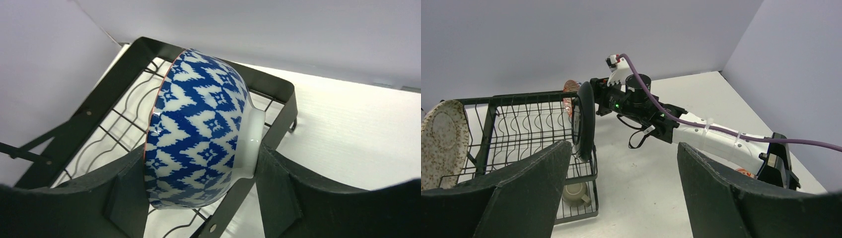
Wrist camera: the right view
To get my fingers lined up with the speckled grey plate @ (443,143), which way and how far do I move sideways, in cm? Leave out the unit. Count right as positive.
-30.5

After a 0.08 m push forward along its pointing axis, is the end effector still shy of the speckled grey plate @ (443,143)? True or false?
true

